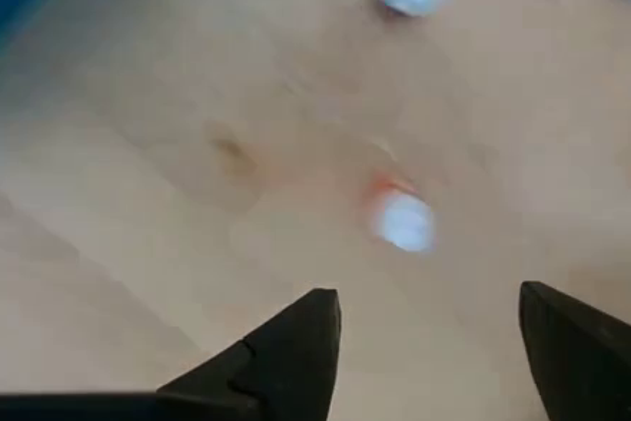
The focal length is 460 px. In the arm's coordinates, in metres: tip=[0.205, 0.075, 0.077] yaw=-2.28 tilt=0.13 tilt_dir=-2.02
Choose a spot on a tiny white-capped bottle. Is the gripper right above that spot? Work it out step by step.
Tiny white-capped bottle: at (404, 224)
Spot straight below the gripper: (386, 198)
Offset right in the picture ≈ 0.007 m
Offset up in the picture ≈ -0.011 m
Picture right, in the arm's axes = (cos(yaw), sin(yaw)) = (cos(-2.28), sin(-2.28)) = (-0.651, -0.759)
Picture up, in the arm's axes = (-sin(yaw), cos(yaw)) = (0.759, -0.651)
Move = offset right × picture right + offset up × picture up = 0.007 × (-0.651, -0.759) + (-0.011) × (0.759, -0.651) = (-0.013, 0.002) m
Goal = tip + move = (0.205, 0.075) + (-0.013, 0.002) = (0.192, 0.077) m
Distance to move = √((-0.013)² + 0.002²) = 0.013 m
Lined up (within 0.02 m)? 0.013 < 0.02, so yes
